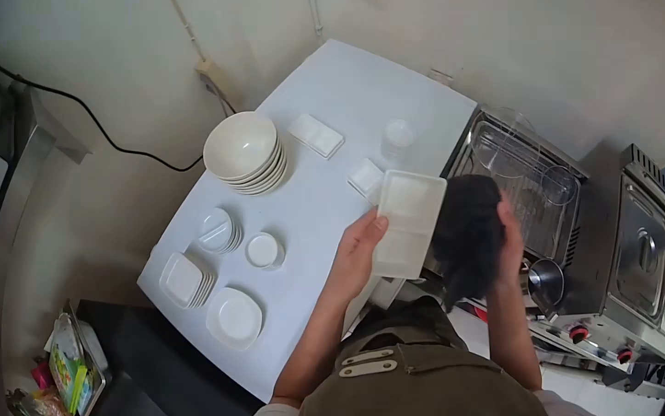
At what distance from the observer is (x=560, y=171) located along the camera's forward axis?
634 mm

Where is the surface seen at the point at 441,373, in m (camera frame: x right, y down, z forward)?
(0.105, 0.169, 0.234)

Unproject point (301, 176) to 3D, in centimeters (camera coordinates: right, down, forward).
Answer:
(-7.1, -7.2, 63.3)

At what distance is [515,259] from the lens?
0.891 ft

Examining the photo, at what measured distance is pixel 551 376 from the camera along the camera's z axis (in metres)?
1.06

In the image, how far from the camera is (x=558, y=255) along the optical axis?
1.898 ft

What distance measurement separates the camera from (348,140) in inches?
25.99

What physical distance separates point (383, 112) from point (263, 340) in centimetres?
61.8

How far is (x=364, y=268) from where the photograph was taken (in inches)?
11.69

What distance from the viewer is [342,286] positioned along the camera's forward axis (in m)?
0.30

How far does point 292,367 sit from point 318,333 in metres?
0.08

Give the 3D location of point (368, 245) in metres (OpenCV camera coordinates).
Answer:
(0.037, 0.039, 0.291)

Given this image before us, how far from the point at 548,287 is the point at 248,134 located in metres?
0.78

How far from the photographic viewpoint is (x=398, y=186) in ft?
0.97

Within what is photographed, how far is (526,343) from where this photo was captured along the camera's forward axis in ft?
0.94
